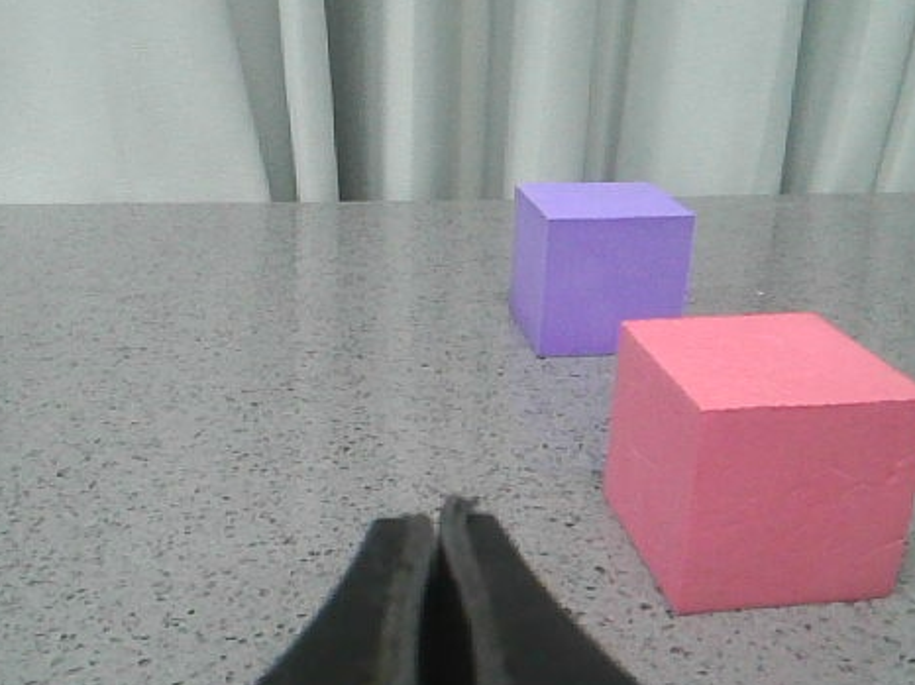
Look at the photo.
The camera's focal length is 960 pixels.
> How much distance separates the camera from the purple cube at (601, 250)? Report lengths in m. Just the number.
0.384
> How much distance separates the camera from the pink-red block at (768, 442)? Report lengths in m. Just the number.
0.230
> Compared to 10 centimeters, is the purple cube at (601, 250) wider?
no
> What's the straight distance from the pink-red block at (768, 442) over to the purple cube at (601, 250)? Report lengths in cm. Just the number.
16.6
